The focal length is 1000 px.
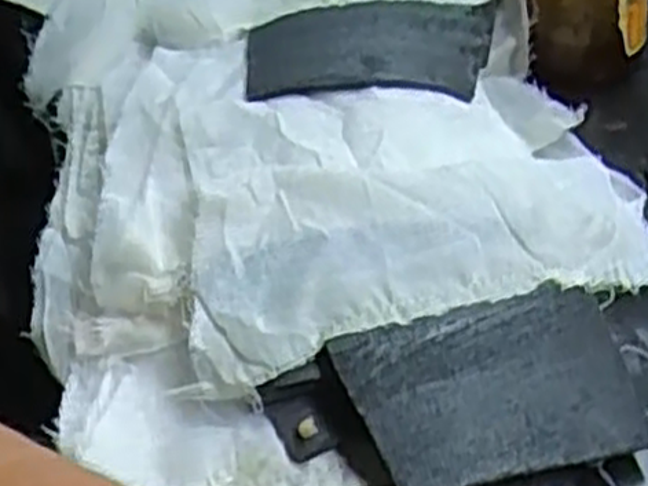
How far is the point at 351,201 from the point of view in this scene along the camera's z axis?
1.241ft

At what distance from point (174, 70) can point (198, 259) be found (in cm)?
14.2

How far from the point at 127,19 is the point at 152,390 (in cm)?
26.3

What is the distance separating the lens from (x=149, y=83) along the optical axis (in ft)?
1.57

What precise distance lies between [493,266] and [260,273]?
8.6cm

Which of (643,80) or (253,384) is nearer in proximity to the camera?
(253,384)

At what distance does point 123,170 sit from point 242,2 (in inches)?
4.80

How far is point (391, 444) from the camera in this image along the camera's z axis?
12.73 inches

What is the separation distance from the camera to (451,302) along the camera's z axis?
1.157 feet

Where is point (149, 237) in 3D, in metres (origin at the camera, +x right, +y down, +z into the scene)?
(-0.069, -0.002, 0.399)

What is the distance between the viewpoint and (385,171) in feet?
1.29

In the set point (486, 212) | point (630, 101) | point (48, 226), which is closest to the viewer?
point (486, 212)

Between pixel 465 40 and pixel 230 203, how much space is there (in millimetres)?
145

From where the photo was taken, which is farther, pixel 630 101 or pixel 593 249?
pixel 630 101

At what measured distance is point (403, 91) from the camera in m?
0.43

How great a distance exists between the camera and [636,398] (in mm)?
364

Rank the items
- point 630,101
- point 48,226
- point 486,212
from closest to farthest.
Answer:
point 486,212, point 48,226, point 630,101

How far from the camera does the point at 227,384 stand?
0.35 metres

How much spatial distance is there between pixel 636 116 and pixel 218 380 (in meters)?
0.26

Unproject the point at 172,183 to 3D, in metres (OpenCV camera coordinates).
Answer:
(-0.063, -0.025, 0.422)

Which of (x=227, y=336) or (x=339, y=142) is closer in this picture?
(x=227, y=336)

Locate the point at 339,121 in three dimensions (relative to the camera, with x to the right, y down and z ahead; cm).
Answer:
(0.6, -5.1, 42.3)

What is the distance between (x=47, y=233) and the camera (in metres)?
0.45
